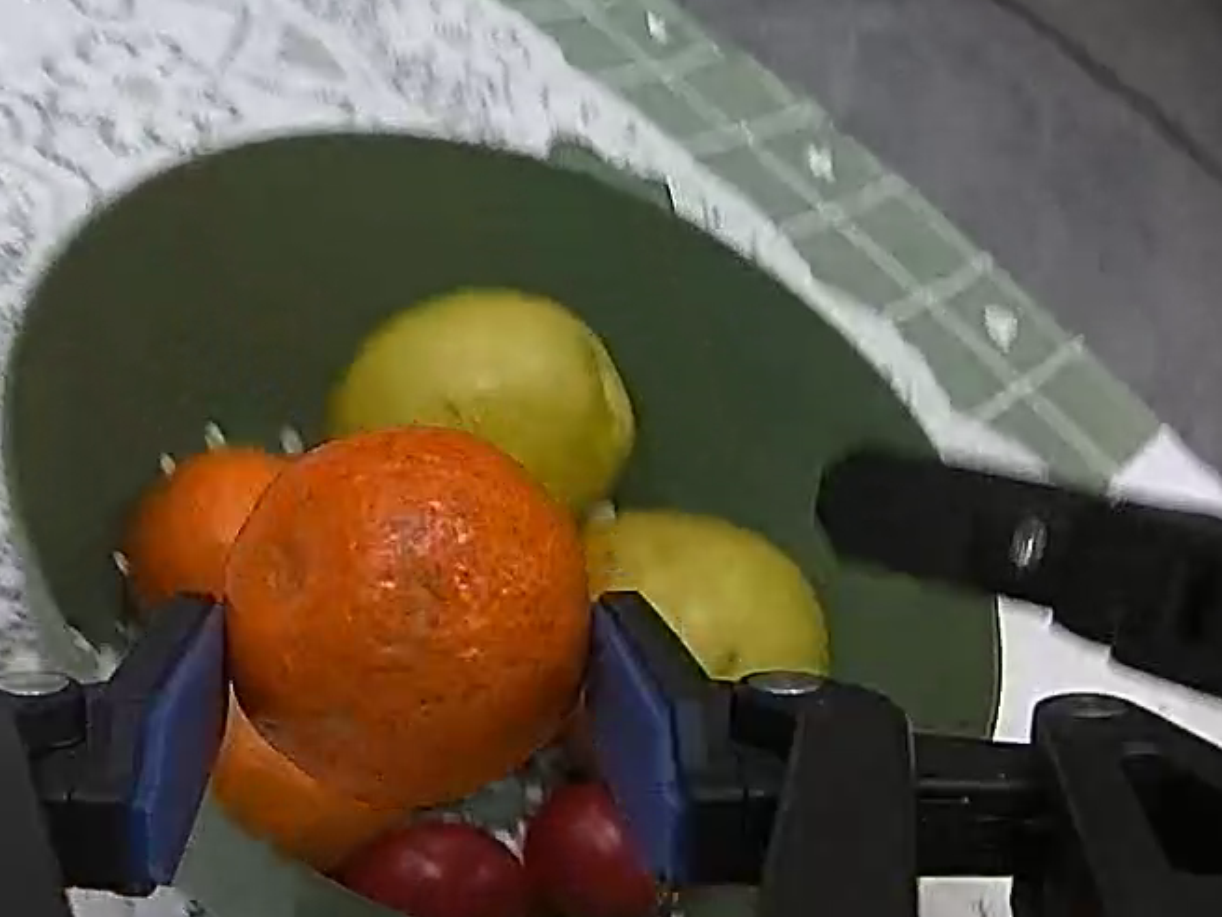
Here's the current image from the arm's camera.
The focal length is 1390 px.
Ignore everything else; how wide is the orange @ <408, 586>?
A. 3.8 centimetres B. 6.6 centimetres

A. 3.8 centimetres

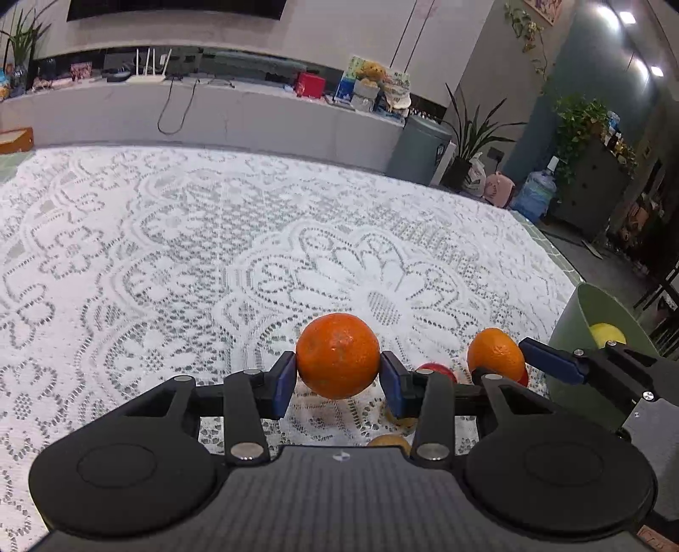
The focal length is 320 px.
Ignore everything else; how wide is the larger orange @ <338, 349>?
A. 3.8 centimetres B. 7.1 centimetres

A. 3.8 centimetres

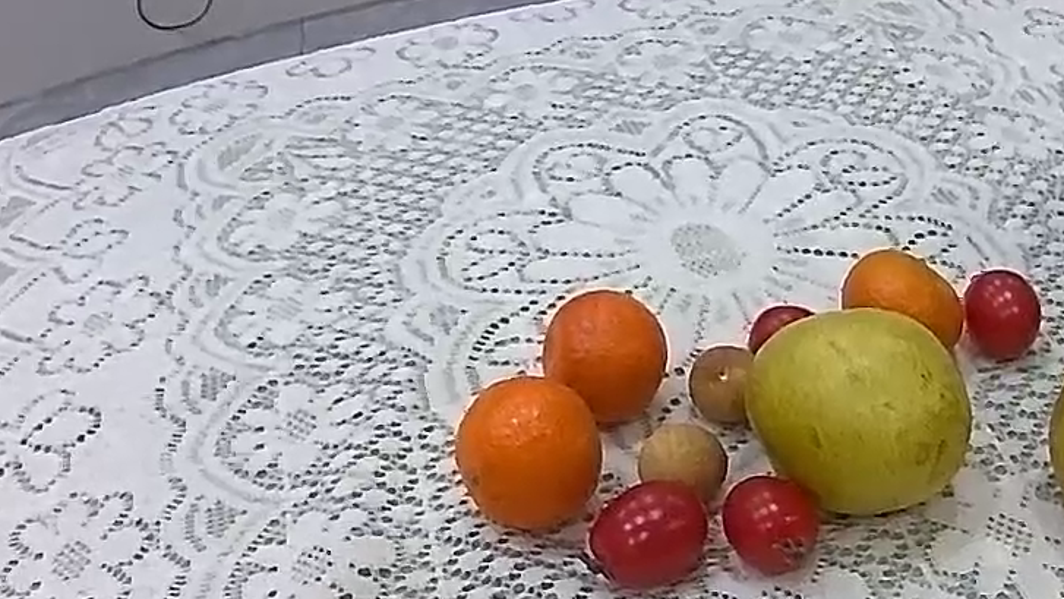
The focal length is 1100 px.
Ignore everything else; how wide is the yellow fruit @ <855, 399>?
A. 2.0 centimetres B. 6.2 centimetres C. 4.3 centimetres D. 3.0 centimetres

B. 6.2 centimetres

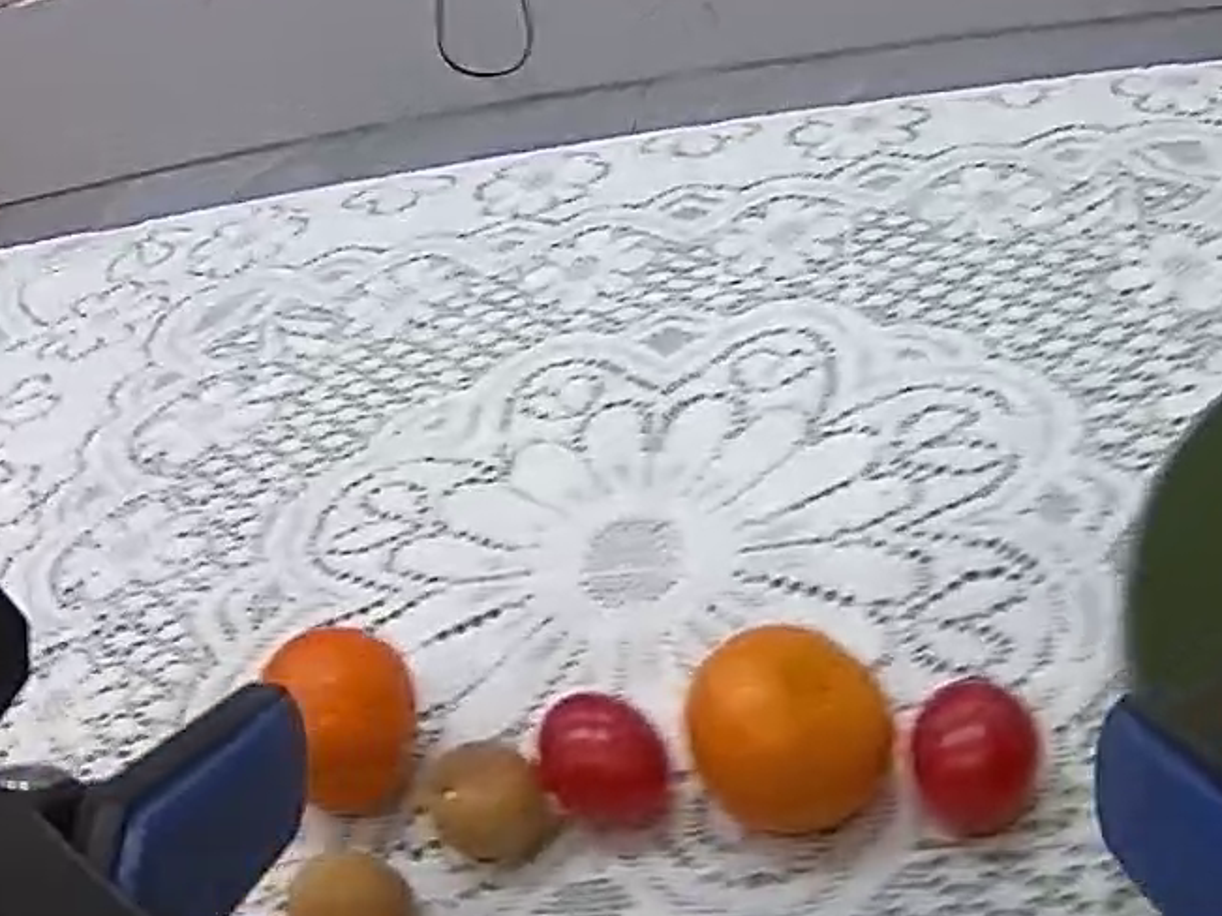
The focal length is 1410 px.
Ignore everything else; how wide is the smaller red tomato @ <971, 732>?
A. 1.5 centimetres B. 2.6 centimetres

B. 2.6 centimetres

